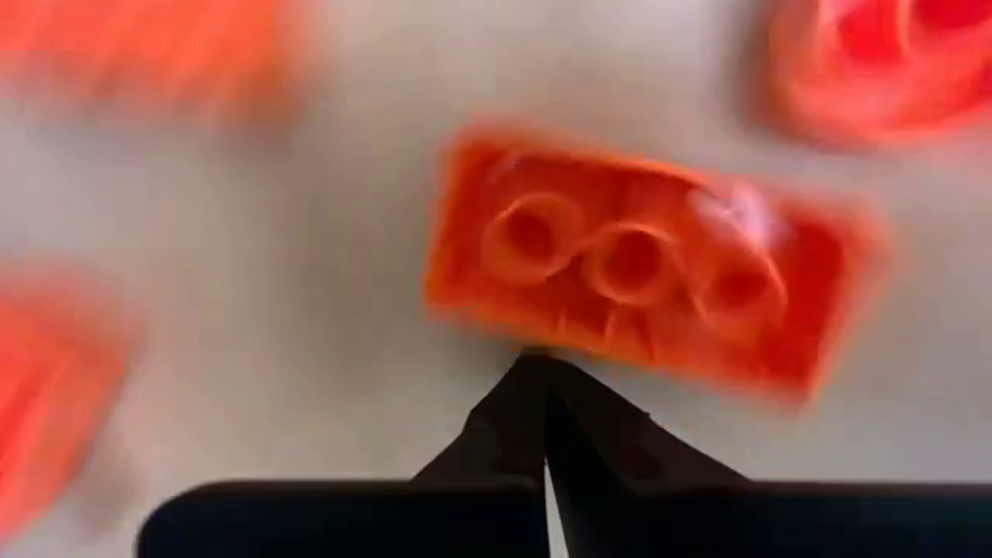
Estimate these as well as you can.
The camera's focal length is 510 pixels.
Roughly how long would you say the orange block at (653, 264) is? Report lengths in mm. 77 mm
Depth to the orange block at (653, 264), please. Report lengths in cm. 9.2 cm
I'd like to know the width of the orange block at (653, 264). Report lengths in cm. 3.7 cm
